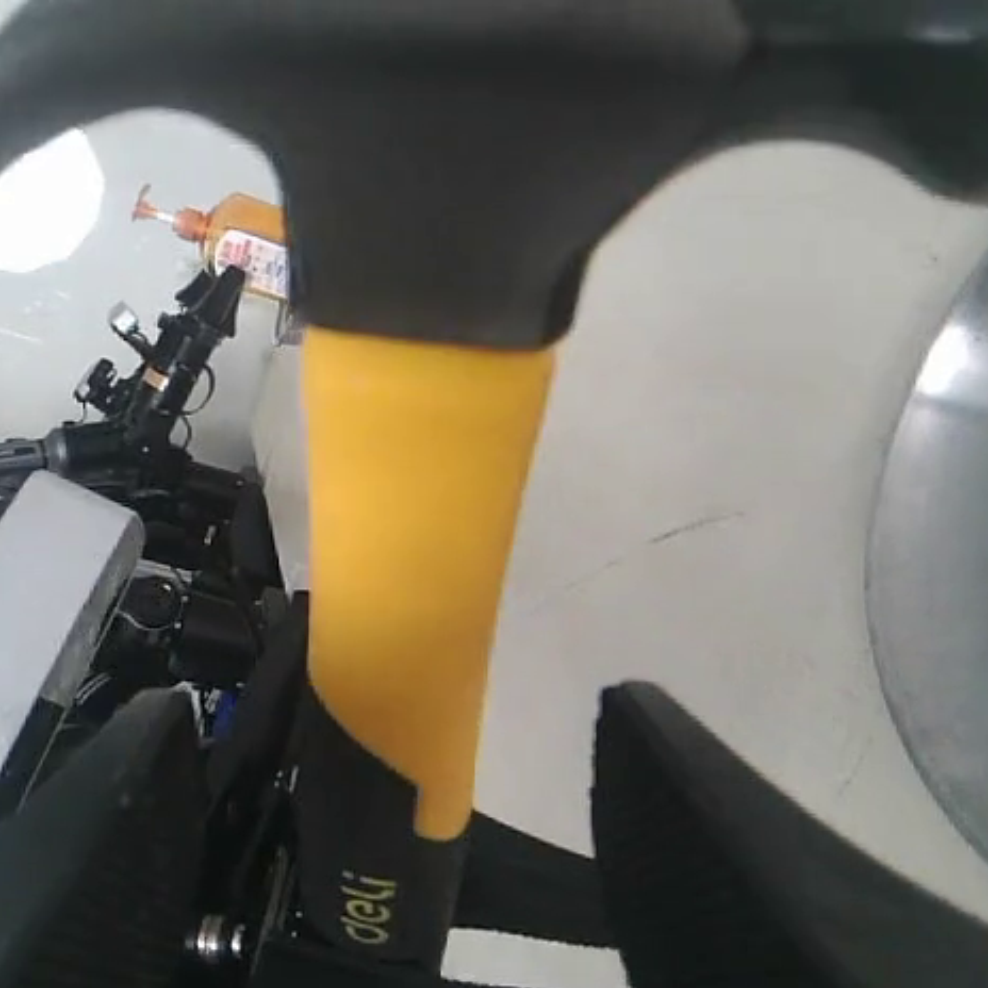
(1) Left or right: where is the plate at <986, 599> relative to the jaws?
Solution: Right
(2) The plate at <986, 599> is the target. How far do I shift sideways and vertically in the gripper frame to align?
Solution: 15.3 cm right and 5.2 cm down
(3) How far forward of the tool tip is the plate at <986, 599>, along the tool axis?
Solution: 13.9 cm
